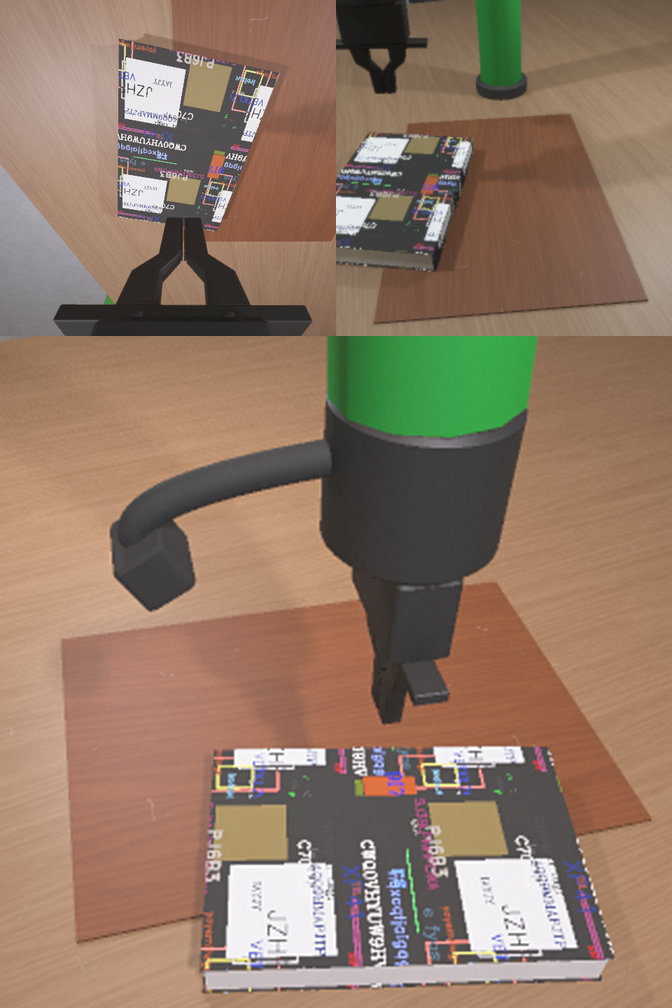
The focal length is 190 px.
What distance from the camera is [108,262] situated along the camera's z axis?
1.292 feet

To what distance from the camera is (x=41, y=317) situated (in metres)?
2.151

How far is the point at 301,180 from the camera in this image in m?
0.255

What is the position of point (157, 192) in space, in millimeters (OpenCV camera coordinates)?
(-13, 33, 258)

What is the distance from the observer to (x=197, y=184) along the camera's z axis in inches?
9.65

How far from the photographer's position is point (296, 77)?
7.61 inches

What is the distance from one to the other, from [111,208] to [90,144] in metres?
0.112

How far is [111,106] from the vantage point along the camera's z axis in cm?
23.3

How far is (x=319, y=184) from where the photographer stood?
25.6cm

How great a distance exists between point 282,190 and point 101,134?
261 mm

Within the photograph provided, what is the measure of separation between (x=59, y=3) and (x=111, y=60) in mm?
61

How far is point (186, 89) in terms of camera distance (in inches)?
7.40

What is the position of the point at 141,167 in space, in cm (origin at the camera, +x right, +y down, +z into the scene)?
(-3.1, -0.1, 24.0)

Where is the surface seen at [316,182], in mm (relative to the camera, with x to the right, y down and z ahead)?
(210, 21, 255)

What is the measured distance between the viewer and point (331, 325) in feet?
1.532
